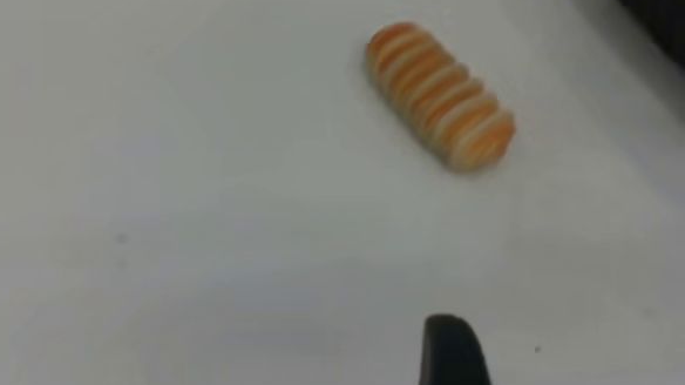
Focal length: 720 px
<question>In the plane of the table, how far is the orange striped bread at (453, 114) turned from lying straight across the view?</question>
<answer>roughly 55°</answer>
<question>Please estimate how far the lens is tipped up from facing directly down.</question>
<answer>roughly 34°</answer>
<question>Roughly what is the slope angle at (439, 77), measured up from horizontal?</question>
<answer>roughly 9°</answer>
